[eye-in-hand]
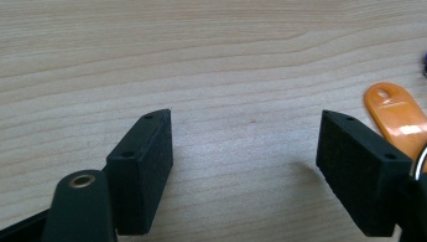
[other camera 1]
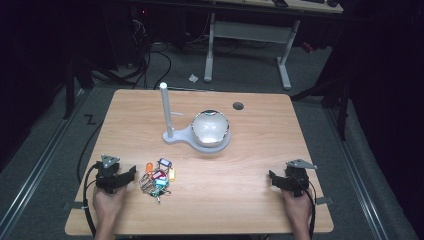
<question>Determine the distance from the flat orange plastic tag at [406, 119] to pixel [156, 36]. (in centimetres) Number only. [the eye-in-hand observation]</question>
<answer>12.7</answer>
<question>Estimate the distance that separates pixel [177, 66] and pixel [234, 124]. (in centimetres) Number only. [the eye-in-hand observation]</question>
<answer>4.1</answer>
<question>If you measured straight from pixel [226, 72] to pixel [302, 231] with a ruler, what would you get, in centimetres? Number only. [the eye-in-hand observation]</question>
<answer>7.7</answer>
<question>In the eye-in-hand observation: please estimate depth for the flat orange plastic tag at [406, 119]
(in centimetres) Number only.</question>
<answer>11.8</answer>
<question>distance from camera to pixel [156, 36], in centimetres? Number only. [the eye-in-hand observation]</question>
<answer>14.1</answer>
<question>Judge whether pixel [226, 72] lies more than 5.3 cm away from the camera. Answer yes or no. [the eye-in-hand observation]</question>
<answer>yes</answer>
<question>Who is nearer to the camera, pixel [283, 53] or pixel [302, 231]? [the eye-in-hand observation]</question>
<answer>pixel [302, 231]</answer>
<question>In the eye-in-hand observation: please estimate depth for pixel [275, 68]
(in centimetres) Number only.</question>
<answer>13.3</answer>
